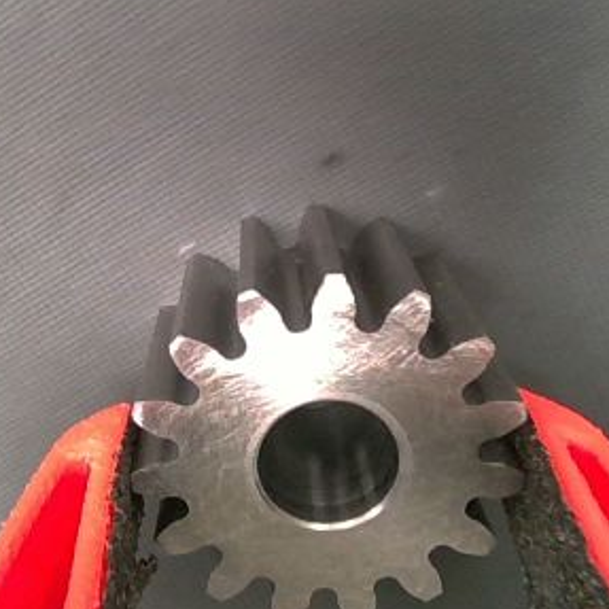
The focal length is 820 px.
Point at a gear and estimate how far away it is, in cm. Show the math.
Position in the image: (325, 463)
Endpoints: (134, 410), (522, 421)
Apparent span = √((522 - 134)² + (421 - 410)²) = 388 px
Actual span ≈ 3.9 cm
Depth = focal length · actual span / apparent span = 820 · 3.9 / 388 = 8.2 cm
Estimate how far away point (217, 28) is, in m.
0.097
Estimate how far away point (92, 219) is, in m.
0.105
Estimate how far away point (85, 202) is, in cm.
10.4
